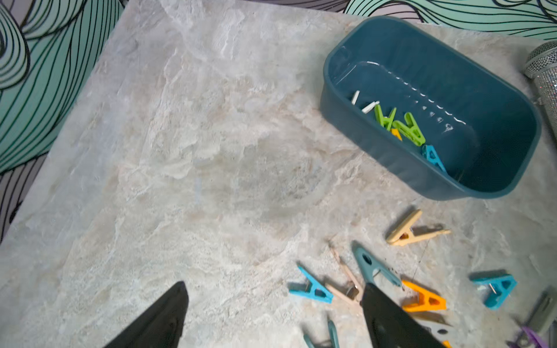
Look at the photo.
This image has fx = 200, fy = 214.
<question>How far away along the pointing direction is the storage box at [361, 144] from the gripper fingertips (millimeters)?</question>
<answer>196 millimeters</answer>
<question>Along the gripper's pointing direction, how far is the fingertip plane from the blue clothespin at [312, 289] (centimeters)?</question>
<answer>7.7 centimeters</answer>
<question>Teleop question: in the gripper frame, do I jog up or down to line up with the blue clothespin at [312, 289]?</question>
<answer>Down</answer>
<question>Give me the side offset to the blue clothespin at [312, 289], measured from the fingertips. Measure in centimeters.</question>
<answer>4.1 centimeters right</answer>
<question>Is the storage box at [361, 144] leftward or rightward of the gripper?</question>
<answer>Right</answer>
